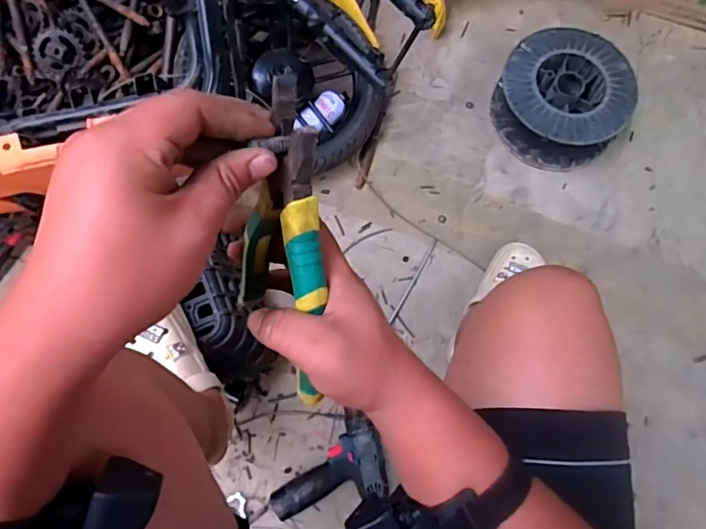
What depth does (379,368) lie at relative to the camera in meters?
0.303

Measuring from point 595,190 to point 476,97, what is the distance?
1.116 feet

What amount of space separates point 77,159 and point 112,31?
41.02 inches

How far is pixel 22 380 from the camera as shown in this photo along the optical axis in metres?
0.224

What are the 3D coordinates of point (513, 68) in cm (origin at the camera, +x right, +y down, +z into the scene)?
(33.3, -40.7, 105.5)

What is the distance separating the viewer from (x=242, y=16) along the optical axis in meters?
1.053

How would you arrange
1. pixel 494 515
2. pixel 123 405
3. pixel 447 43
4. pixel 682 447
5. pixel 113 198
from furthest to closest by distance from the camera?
pixel 447 43 > pixel 682 447 > pixel 123 405 > pixel 494 515 > pixel 113 198

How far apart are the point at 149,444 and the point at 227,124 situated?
22.0cm

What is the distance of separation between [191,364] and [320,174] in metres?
0.503

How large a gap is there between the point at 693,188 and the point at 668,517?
687 millimetres

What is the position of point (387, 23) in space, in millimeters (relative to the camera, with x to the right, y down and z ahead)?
(86, -581, 1244)

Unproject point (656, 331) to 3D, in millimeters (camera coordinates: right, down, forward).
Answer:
(646, 141, 1079)

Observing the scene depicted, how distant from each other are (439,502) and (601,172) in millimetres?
1005

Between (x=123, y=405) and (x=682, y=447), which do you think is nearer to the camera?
(x=123, y=405)

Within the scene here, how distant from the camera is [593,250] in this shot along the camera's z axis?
3.608 feet

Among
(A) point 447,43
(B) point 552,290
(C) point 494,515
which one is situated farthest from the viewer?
(A) point 447,43

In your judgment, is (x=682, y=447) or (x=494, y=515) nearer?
(x=494, y=515)

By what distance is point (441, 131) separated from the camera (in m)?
1.163

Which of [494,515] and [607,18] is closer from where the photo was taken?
[494,515]

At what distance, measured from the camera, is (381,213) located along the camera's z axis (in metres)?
1.103

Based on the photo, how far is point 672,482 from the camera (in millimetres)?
1022

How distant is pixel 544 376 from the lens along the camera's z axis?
1.342 ft

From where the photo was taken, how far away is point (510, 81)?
105.7cm
